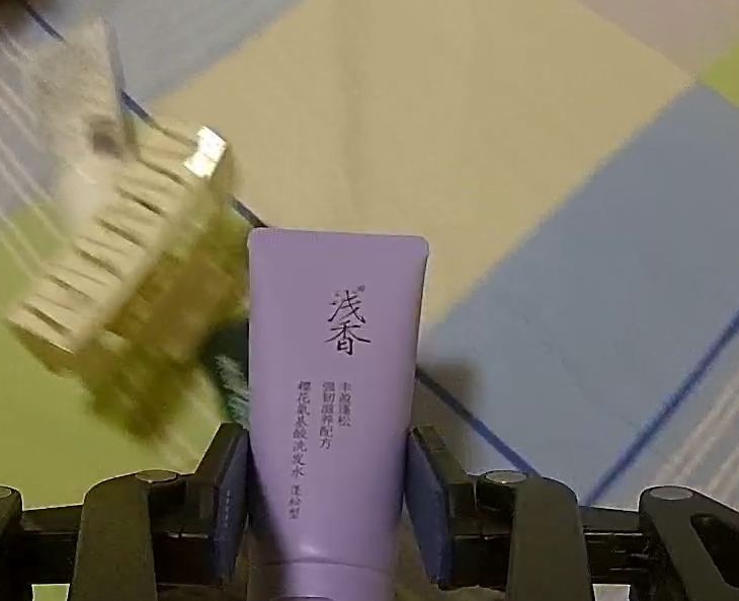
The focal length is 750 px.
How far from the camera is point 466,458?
8.93 inches

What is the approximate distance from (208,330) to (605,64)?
0.190 meters

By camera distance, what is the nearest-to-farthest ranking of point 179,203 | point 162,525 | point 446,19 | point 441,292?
point 162,525 < point 179,203 < point 441,292 < point 446,19

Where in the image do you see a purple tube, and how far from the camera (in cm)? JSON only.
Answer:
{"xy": [333, 373], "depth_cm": 13.4}

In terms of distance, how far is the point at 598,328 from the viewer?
242 millimetres

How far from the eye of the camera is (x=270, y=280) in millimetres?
137

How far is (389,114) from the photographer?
28.4 cm

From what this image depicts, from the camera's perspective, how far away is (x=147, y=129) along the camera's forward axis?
0.287 metres

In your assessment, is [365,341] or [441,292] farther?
[441,292]

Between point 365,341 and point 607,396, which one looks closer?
point 365,341

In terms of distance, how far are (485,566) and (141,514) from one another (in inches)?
1.77

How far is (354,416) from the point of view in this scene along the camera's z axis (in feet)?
0.435

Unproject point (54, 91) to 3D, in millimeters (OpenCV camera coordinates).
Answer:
(-131, -87, 287)

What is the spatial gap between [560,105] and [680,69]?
6.0 centimetres

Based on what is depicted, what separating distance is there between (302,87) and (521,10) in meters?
0.102

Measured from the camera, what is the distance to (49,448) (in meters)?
0.232

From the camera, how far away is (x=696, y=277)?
0.811ft

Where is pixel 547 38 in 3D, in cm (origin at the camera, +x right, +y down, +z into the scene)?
(7.6, -10.9, 29.7)
